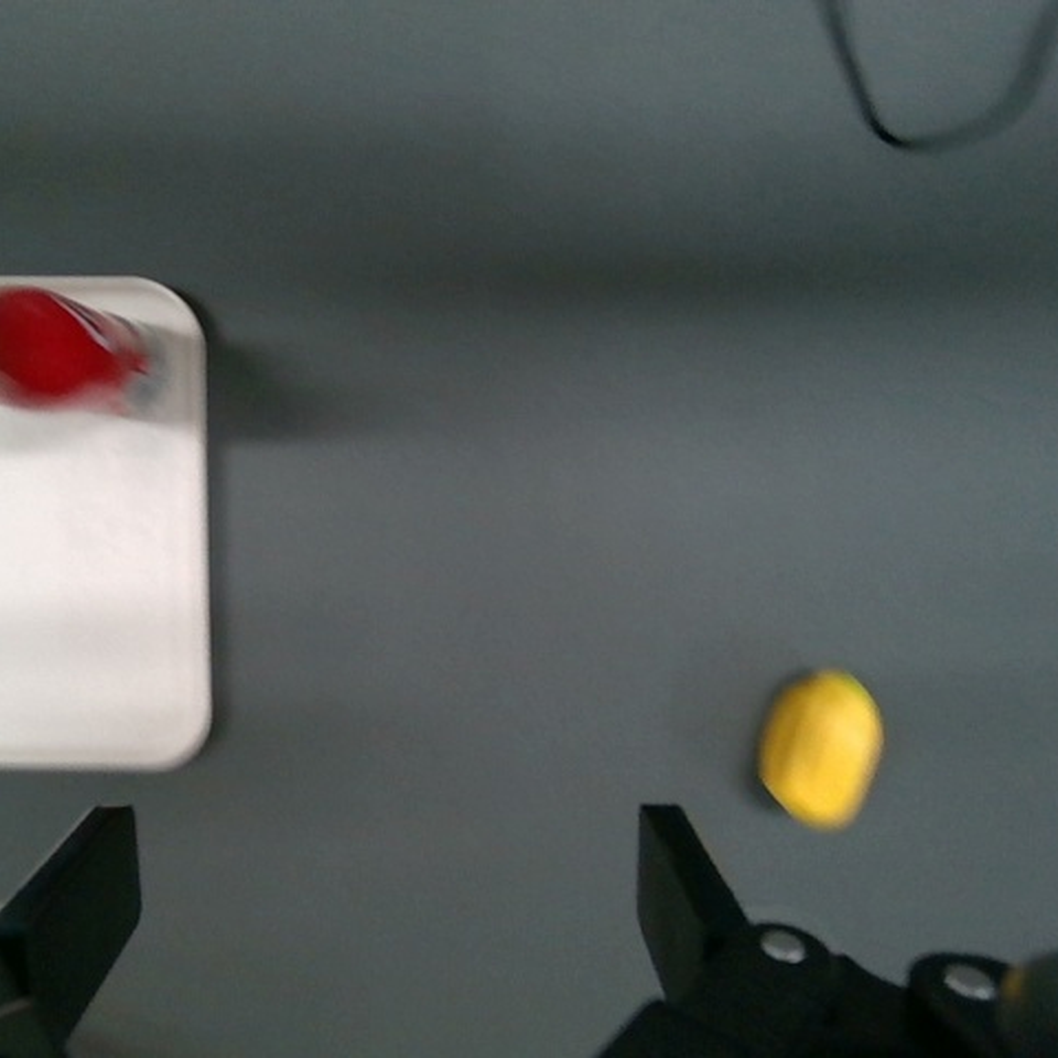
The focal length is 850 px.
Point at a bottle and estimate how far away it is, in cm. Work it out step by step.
Location: (31, 347)
Edge pixels: (13, 403), (21, 287)
Apparent size = √((21 − 13)² + (403 − 287)²) = 116 px
Actual size ≈ 4.6 cm
Distance = focal length × actual size / apparent size = 850 × 4.6 / 116 = 33.7 cm
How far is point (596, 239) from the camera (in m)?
0.45
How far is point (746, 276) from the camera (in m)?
0.46
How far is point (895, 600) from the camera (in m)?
0.48
